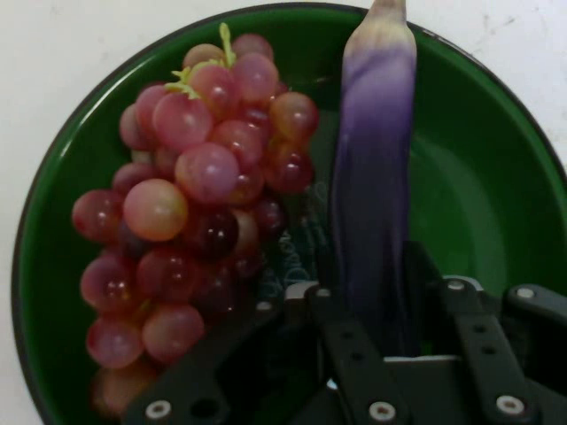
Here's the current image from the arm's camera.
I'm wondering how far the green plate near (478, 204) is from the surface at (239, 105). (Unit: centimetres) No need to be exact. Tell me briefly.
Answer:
11 cm or so.
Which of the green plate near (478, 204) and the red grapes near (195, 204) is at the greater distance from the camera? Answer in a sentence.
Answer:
The green plate is further away.
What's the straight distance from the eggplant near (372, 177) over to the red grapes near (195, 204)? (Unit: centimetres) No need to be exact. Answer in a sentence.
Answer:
They're about 6 cm apart.
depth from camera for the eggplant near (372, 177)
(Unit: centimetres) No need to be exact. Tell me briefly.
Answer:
19 cm from the camera.
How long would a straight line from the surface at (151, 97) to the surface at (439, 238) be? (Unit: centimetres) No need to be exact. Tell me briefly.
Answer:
Straight line: 13 cm.
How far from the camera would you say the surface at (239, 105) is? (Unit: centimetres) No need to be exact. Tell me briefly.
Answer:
Close to 20 cm.
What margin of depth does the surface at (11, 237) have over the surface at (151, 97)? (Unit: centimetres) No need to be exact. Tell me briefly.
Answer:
Around 5 cm deeper.
